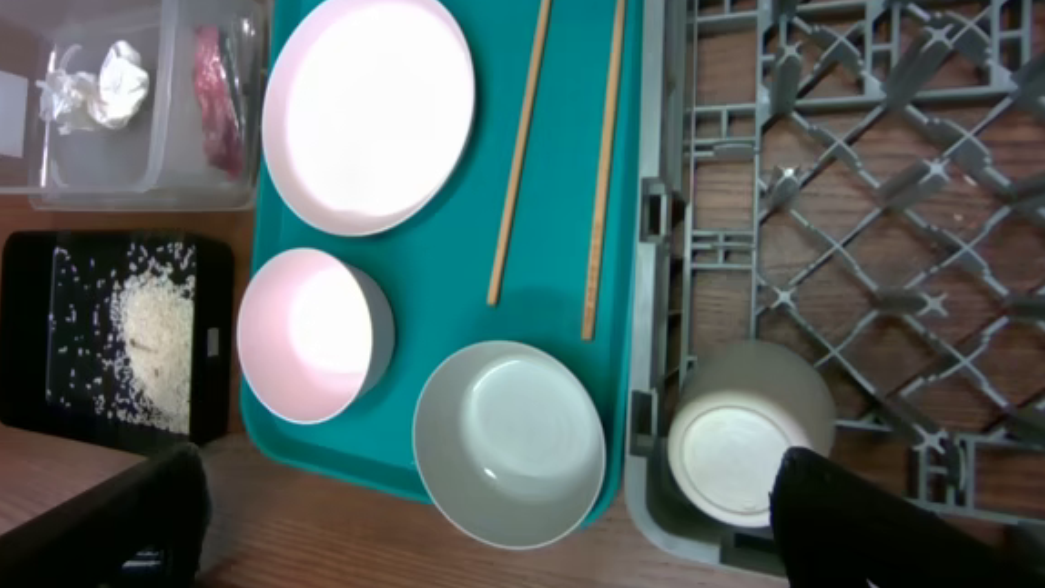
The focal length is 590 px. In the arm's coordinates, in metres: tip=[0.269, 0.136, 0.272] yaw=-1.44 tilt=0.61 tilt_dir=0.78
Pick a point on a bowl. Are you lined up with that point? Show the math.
Bowl: at (317, 330)
Spot straight below the gripper: (647, 357)
Gap right in the image ≈ -0.260 m
Gap up in the image ≈ -0.004 m
Image right, in the arm's axes = (cos(yaw), sin(yaw)) = (cos(-1.44), sin(-1.44)) = (0.130, -0.991)
Image up, in the arm's axes = (-sin(yaw), cos(yaw)) = (0.991, 0.130)
Move = gap right · image right + gap up · image up = -0.260 · (0.130, -0.991) + (-0.004) · (0.991, 0.130) = (-0.038, 0.257) m
Target = tip + move = (0.269, 0.136) + (-0.038, 0.257) = (0.231, 0.393) m
Length of the move = √((-0.038)² + 0.257²) = 0.260 m
Lined up (within 0.02 m)? 0.260 ≥ 0.02, so no
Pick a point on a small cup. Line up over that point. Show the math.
Small cup: at (758, 410)
Spot straight below the gripper: (647, 357)
Gap right in the image ≈ 0.043 m
Gap up in the image ≈ -0.017 m
Image right, in the arm's axes = (cos(yaw), sin(yaw)) = (cos(-1.44), sin(-1.44)) = (0.130, -0.991)
Image up, in the arm's axes = (-sin(yaw), cos(yaw)) = (0.991, 0.130)
Move = gap right · image right + gap up · image up = 0.043 · (0.130, -0.991) + (-0.017) · (0.991, 0.130) = (-0.011, -0.045) m
Target = tip + move = (0.269, 0.136) + (-0.011, -0.045) = (0.258, 0.091) m
Length of the move = √((-0.011)² + (-0.045)²) = 0.046 m
Lined up before the move (within 0.02 m)? 0.046 ≥ 0.02, so no
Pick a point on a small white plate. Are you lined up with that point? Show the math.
Small white plate: at (370, 84)
Spot straight below the gripper: (647, 357)
Gap right in the image ≈ -0.216 m
Gap up in the image ≈ 0.181 m
Image right, in the arm's axes = (cos(yaw), sin(yaw)) = (cos(-1.44), sin(-1.44)) = (0.130, -0.991)
Image up, in the arm's axes = (-sin(yaw), cos(yaw)) = (0.991, 0.130)
Move = gap right · image right + gap up · image up = -0.216 · (0.130, -0.991) + 0.181 · (0.991, 0.130) = (0.151, 0.238) m
Target = tip + move = (0.269, 0.136) + (0.151, 0.238) = (0.420, 0.374) m
Length of the move = √(0.151² + 0.238²) = 0.282 m
Lined up (within 0.02 m)? 0.282 ≥ 0.02, so no
